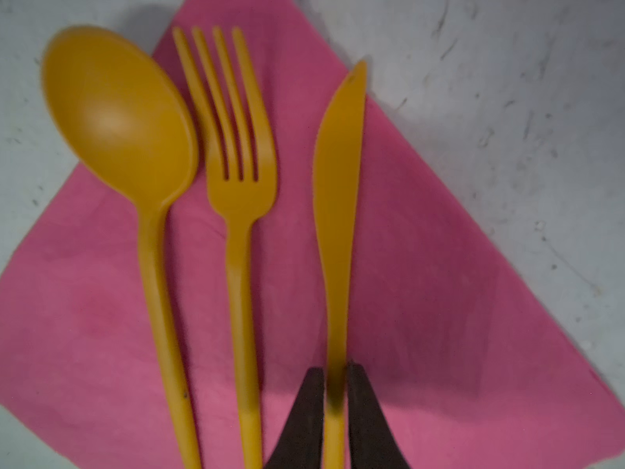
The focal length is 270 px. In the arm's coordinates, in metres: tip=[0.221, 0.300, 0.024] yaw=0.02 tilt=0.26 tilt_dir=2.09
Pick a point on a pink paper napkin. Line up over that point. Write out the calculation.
Pink paper napkin: at (492, 395)
Spot straight below the gripper: (330, 376)
Error right in the image ≈ 0.059 m
Error up in the image ≈ -0.006 m
Image right, in the arm's axes = (cos(yaw), sin(yaw)) = (cos(0.02), sin(0.02)) = (1.000, 0.020)
Image up, in the arm's axes = (-sin(yaw), cos(yaw)) = (-0.020, 1.000)
Move = error right · image right + error up · image up = 0.059 · (1.000, 0.020) + (-0.006) · (-0.020, 1.000) = (0.059, -0.005) m
Target = tip + move = (0.221, 0.300) + (0.059, -0.005) = (0.280, 0.295) m
Distance to move = √(0.059² + (-0.005)²) = 0.059 m
Lined up already (within 0.02 m)? 0.059 ≥ 0.02, so no
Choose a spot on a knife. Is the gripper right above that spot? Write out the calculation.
Knife: at (341, 130)
Spot straight below the gripper: (330, 376)
Error right in the image ≈ 0.004 m
Error up in the image ≈ 0.079 m
Image right, in the arm's axes = (cos(yaw), sin(yaw)) = (cos(0.02), sin(0.02)) = (1.000, 0.020)
Image up, in the arm's axes = (-sin(yaw), cos(yaw)) = (-0.020, 1.000)
Move = error right · image right + error up · image up = 0.004 · (1.000, 0.020) + 0.079 · (-0.020, 1.000) = (0.002, 0.079) m
Target = tip + move = (0.221, 0.300) + (0.002, 0.079) = (0.223, 0.379) m
Distance to move = √(0.002² + 0.079²) = 0.079 m
Lined up (within 0.02 m)? 0.079 ≥ 0.02, so no
